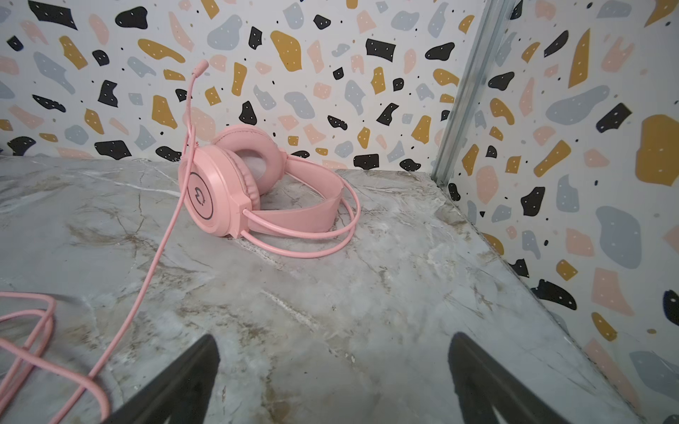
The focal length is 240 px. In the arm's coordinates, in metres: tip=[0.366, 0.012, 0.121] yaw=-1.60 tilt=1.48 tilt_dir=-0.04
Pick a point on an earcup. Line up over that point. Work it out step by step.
Earcup: at (244, 137)
Going straight down, the gripper lands: below the image
Error right in the image ≈ -0.117 m
Error up in the image ≈ 0.264 m
Image right, in the arm's axes = (cos(yaw), sin(yaw)) = (cos(-1.60), sin(-1.60)) = (-0.029, -1.000)
Image up, in the arm's axes = (-sin(yaw), cos(yaw)) = (1.000, -0.029)
Move = error right · image right + error up · image up = -0.117 · (-0.029, -1.000) + 0.264 · (1.000, -0.029) = (0.267, 0.109) m
Target = tip + move = (0.366, 0.012) + (0.267, 0.109) = (0.633, 0.121) m
Length of the move = √(0.267² + 0.109²) = 0.288 m
Lined up before moving (within 0.02 m)? 0.288 ≥ 0.02, so no
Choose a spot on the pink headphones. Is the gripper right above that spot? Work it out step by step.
Pink headphones: at (225, 190)
Going straight down, the gripper lands: below the image
Error right in the image ≈ -0.108 m
Error up in the image ≈ 0.165 m
Image right, in the arm's axes = (cos(yaw), sin(yaw)) = (cos(-1.60), sin(-1.60)) = (-0.029, -1.000)
Image up, in the arm's axes = (-sin(yaw), cos(yaw)) = (1.000, -0.029)
Move = error right · image right + error up · image up = -0.108 · (-0.029, -1.000) + 0.165 · (1.000, -0.029) = (0.168, 0.103) m
Target = tip + move = (0.366, 0.012) + (0.168, 0.103) = (0.534, 0.115) m
Length of the move = √(0.168² + 0.103²) = 0.197 m
Lined up (within 0.02 m)? 0.197 ≥ 0.02, so no
